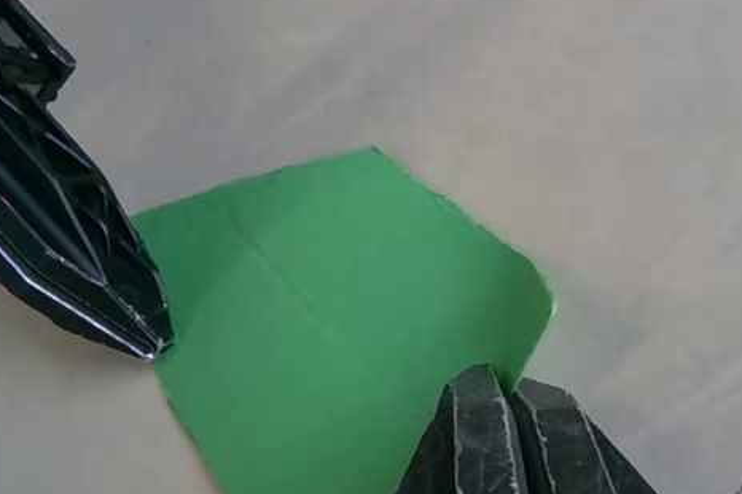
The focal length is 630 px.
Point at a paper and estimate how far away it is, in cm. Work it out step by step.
Pixel: (335, 289)
Opposite edges: (205, 460), (532, 265)
Size in pixels = √((532 − 205)² + (460 − 265)²) = 381 px
Physical size ≈ 7.7 cm
Distance = focal length × physical size / size in pixels = 630 × 7.7 / 381 = 12.7 cm
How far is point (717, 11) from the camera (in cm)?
12.3
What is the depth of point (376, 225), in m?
0.134
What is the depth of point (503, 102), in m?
0.136
